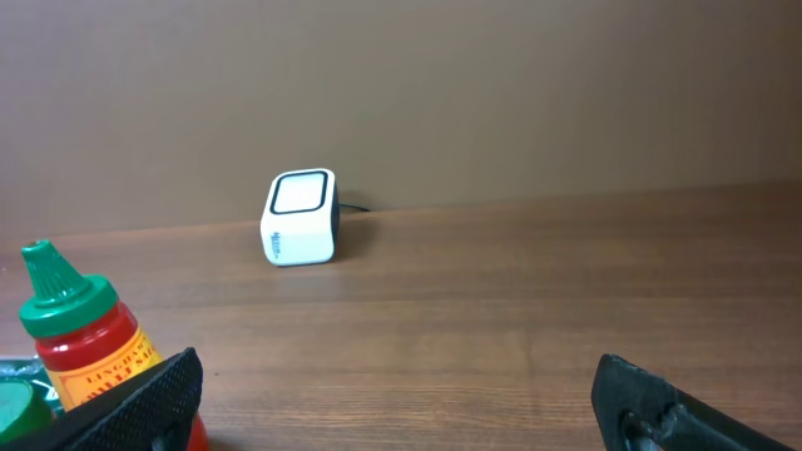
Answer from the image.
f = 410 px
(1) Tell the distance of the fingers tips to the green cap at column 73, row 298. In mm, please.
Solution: approximately 197 mm
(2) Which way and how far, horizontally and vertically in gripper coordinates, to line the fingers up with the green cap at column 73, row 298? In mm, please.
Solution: 165 mm left, 48 mm down
